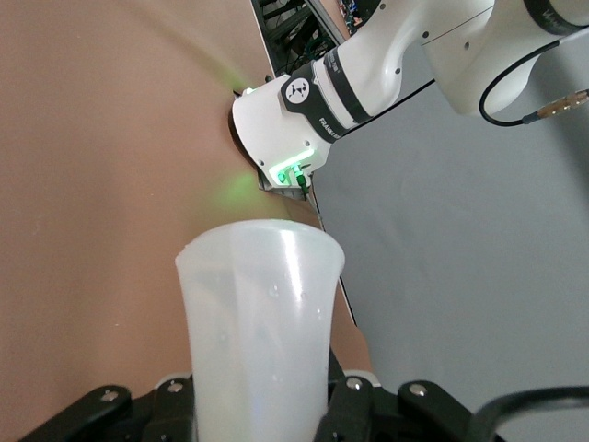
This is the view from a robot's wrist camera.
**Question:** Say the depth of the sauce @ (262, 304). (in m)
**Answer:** About 0.115 m from the camera.

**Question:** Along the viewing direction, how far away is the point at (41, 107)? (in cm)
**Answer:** I'd estimate 28.8 cm.

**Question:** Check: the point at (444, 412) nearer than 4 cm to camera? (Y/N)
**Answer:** N

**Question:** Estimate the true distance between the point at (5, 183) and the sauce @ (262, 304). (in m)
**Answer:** It's about 0.235 m.

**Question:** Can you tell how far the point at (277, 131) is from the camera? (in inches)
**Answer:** Looks like 20.7 in.

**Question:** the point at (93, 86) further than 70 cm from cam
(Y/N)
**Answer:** N

